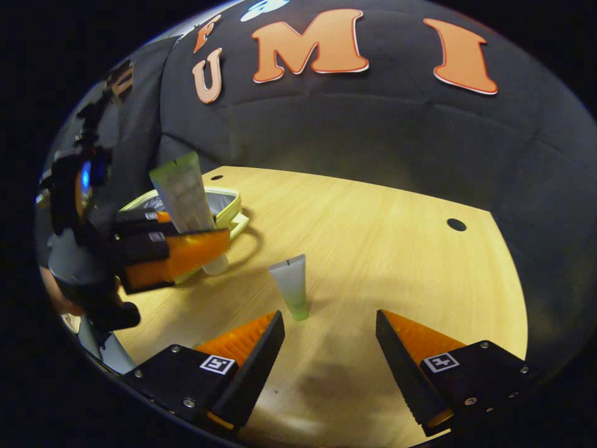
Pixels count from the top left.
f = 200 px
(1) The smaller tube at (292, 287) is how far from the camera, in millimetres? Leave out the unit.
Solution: 194
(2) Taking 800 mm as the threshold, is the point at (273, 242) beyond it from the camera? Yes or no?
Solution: No.
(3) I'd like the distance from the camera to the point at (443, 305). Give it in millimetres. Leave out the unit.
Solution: 218
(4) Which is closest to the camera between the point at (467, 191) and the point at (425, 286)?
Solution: point at (425, 286)
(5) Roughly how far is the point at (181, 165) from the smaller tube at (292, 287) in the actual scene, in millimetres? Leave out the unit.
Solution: 192
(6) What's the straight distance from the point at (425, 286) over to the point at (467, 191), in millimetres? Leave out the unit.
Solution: 357
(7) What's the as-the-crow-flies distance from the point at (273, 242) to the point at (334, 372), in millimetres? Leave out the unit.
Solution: 279
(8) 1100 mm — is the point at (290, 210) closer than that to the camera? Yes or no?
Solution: Yes.
